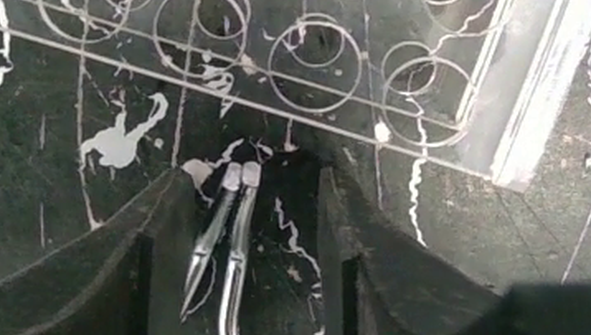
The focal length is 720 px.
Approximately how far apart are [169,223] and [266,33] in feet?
0.157

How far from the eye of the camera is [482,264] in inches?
6.26

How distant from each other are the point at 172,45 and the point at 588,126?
0.285 ft

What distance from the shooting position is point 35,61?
0.146m

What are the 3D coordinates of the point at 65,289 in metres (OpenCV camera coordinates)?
(-0.027, 0.014, 0.085)

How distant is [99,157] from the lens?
6.02 inches

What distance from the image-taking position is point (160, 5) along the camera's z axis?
0.140 meters

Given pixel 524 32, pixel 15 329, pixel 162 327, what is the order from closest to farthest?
1. pixel 15 329
2. pixel 162 327
3. pixel 524 32

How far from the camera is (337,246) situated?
0.104 meters

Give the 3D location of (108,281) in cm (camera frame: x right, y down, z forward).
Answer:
(-2.2, 1.3, 8.7)

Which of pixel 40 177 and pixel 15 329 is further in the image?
pixel 40 177

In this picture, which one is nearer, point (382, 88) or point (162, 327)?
point (162, 327)

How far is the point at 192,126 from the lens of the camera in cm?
15.0

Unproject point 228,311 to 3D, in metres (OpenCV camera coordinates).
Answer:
(-0.015, 0.032, 0.164)

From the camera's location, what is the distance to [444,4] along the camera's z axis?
135 mm

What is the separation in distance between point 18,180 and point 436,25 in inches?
3.71

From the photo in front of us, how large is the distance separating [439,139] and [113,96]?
69mm

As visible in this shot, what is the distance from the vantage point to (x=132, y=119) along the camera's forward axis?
0.150 m

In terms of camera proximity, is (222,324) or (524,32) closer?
(524,32)

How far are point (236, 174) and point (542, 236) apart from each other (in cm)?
6.7

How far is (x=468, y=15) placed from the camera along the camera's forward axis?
13.6 centimetres

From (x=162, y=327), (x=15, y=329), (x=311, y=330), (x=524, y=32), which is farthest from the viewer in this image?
(x=311, y=330)
